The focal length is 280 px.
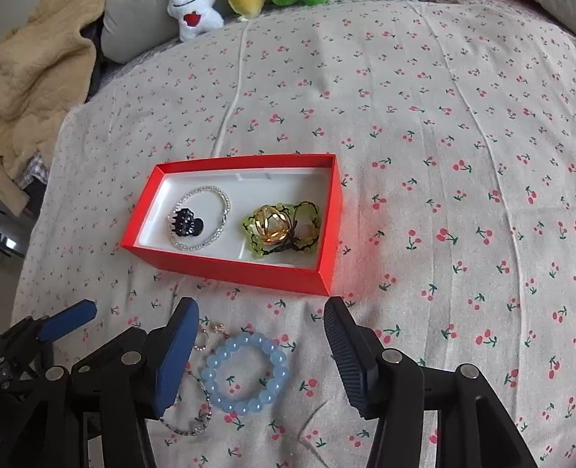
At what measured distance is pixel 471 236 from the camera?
188 millimetres

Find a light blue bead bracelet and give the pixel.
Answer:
[246,371]

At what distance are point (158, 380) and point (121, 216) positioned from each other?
314mm

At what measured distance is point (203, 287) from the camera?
238mm

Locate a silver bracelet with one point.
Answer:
(222, 203)

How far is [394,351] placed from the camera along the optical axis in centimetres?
7.8

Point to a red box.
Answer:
[226, 273]

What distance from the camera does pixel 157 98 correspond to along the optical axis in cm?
40.9

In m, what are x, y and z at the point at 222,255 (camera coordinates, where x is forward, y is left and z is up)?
(0.213, 0.051, -0.017)

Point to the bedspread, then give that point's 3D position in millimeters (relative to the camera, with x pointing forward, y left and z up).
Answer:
(473, 198), at (201, -163, 30)

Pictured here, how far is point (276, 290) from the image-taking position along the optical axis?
22.3cm

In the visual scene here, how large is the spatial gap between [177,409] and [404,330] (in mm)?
194

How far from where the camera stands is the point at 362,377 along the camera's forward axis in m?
0.070

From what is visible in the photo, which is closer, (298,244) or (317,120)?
(298,244)

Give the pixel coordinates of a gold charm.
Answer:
(208, 336)

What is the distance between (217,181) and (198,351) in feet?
0.504

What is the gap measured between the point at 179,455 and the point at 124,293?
0.179m

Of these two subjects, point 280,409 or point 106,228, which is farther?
point 106,228

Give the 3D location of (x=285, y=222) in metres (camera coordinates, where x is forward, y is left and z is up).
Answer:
(0.202, 0.002, 0.009)

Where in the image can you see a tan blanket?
(28, 80)

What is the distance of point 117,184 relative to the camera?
0.357 meters

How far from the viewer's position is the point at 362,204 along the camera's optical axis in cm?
23.8
